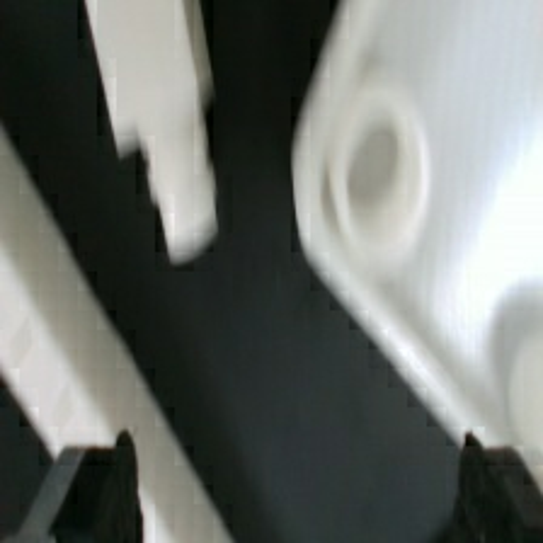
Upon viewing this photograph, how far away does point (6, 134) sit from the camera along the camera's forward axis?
0.536 feet

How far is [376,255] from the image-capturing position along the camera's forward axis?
17.1 centimetres

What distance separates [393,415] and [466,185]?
68 millimetres

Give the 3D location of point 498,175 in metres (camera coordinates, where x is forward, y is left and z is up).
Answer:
(0.162, -0.094, 0.022)

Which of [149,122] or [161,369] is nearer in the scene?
[149,122]

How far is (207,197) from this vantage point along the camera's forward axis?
0.167 metres

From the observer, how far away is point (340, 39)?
0.153m

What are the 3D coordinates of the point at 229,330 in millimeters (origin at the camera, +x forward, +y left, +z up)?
(179, 22, -17)

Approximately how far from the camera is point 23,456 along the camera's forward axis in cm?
19.2

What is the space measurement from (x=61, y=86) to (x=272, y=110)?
88mm

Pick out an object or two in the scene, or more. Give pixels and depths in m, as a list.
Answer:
- desk panel [449, 267]: 0.171 m
- leg [161, 122]: 0.160 m

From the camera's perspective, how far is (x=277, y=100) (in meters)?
0.159

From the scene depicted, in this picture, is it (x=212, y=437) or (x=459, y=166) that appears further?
(x=212, y=437)

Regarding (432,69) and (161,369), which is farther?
(161,369)

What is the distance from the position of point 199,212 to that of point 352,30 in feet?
0.251

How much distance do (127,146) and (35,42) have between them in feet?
0.138

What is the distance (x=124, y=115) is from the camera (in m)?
0.157

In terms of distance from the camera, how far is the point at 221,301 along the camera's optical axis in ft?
0.579
